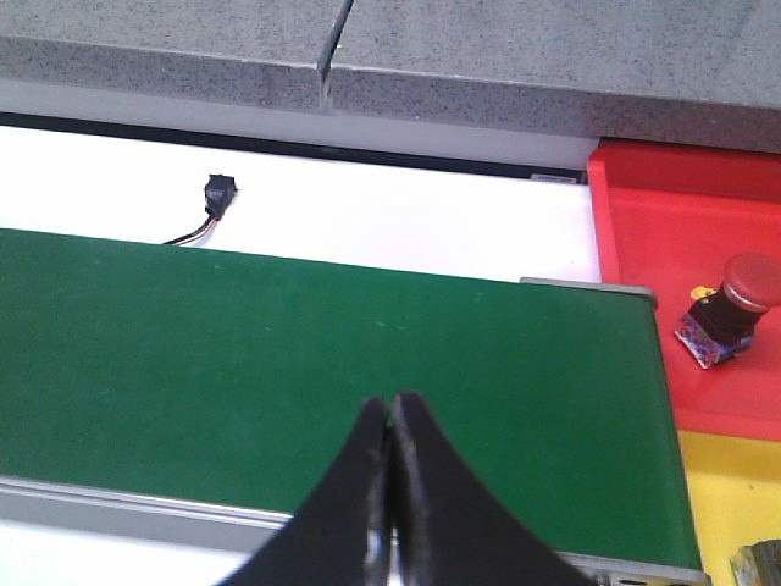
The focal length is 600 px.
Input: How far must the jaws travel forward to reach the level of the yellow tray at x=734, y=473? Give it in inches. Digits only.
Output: 7.5
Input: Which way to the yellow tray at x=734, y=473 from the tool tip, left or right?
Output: right
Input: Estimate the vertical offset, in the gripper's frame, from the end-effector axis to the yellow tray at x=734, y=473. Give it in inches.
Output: down 6.1
